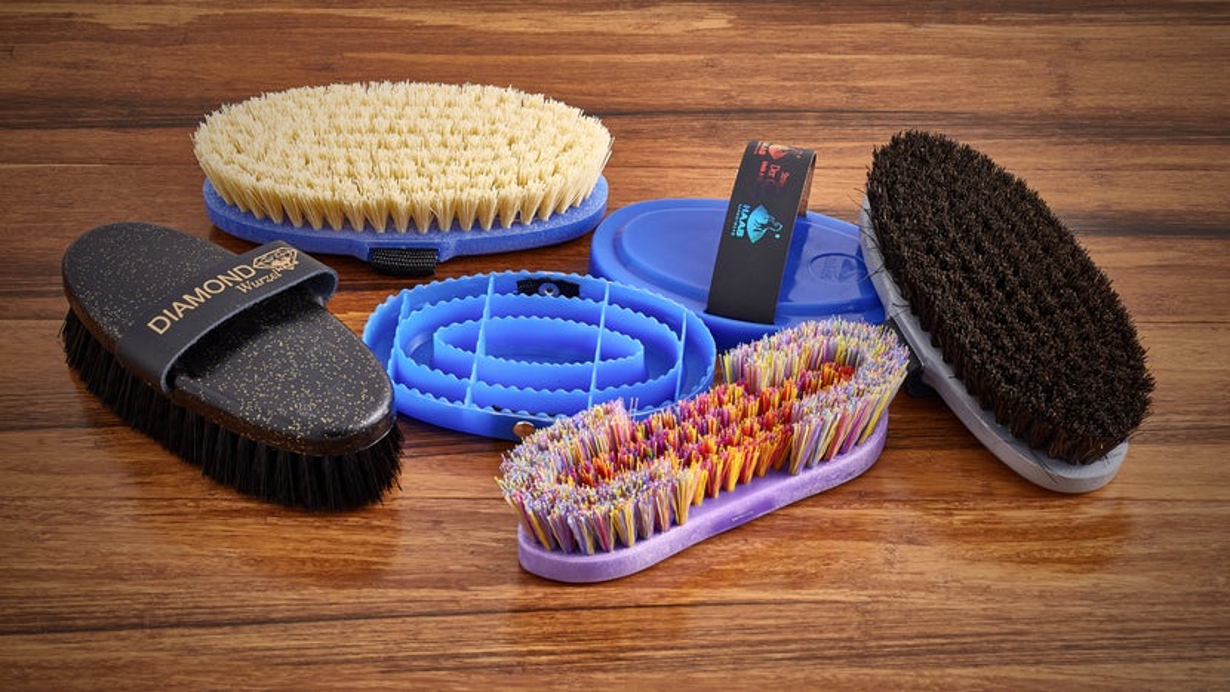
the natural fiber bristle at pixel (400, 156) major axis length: 214 mm
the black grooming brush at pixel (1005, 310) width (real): 93 mm
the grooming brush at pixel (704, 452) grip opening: 57 mm
